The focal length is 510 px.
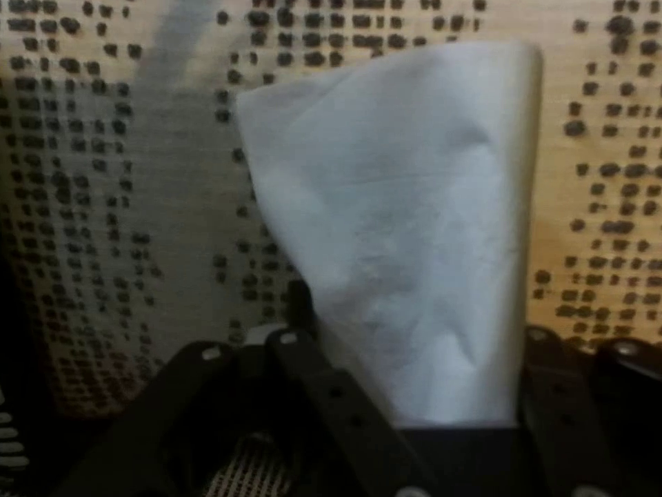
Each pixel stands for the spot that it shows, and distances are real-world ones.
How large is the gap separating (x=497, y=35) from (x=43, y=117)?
6.29 inches

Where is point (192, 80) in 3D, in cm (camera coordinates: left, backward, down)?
(4.8, -17.1, -5.8)

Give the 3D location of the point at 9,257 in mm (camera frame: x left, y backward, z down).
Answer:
(132, -198, 4)

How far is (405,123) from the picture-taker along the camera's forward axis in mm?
138

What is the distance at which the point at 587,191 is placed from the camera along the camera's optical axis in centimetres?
18.4

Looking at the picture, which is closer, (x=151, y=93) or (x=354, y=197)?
(x=354, y=197)

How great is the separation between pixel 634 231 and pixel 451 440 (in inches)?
5.29

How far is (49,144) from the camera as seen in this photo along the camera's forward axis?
17.7cm

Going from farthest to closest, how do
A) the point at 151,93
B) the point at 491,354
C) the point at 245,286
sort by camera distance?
the point at 245,286, the point at 151,93, the point at 491,354

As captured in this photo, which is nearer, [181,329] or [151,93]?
[151,93]

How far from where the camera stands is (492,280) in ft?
0.432

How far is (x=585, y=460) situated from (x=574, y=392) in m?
0.022

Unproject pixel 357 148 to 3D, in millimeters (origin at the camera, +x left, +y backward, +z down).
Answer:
(-7, -144, -28)

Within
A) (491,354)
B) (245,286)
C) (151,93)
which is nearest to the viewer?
(491,354)

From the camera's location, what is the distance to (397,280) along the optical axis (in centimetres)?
14.5

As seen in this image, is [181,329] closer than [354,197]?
No

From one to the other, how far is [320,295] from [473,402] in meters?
0.050

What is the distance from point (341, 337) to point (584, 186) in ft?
0.338

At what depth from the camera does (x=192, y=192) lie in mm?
180

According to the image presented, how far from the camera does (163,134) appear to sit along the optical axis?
175 millimetres

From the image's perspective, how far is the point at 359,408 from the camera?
92mm

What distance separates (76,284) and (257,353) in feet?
0.364

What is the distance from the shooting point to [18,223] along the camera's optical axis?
0.190m
